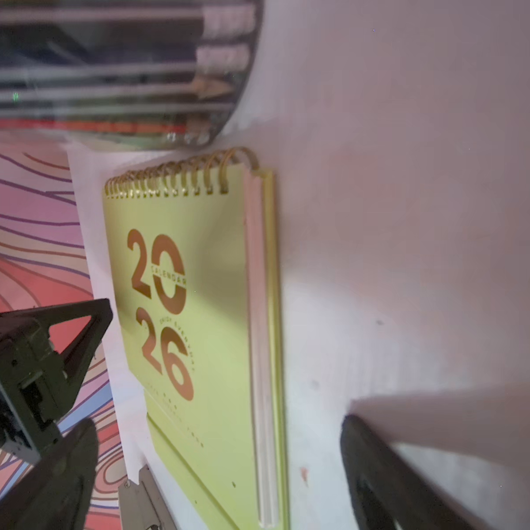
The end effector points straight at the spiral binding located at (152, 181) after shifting 4 cm to the left and 6 cm up.
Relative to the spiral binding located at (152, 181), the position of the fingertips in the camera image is lower.
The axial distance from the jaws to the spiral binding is 8 cm.
